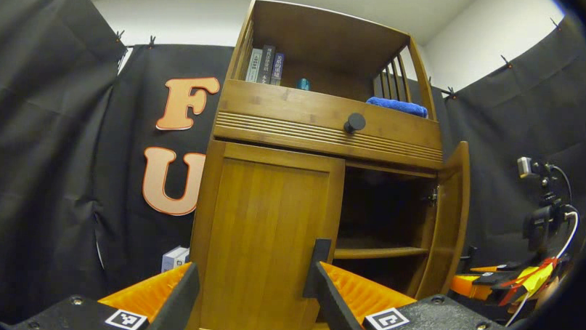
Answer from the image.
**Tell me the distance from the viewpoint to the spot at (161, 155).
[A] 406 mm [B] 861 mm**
B

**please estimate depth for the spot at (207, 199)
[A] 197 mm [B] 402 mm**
B

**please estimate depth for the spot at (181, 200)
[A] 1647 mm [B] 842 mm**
B

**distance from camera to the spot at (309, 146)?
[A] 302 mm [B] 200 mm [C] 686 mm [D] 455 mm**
D

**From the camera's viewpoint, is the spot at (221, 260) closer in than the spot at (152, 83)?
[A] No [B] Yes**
B

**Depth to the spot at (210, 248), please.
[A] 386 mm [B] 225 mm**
A

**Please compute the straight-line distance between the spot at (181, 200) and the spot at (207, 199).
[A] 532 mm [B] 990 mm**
A

